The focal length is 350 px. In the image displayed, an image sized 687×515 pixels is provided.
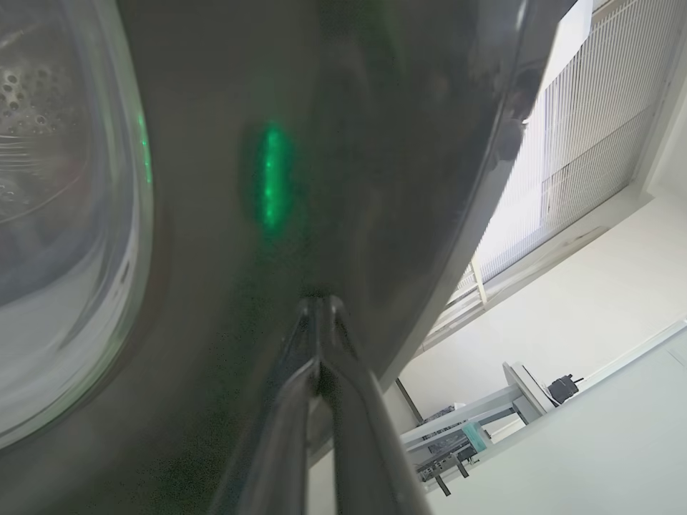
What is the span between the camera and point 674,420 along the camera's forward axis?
108.2cm

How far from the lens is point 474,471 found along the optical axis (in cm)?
124.2

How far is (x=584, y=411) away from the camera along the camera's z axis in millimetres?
1185

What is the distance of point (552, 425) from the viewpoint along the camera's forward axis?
120.6 centimetres
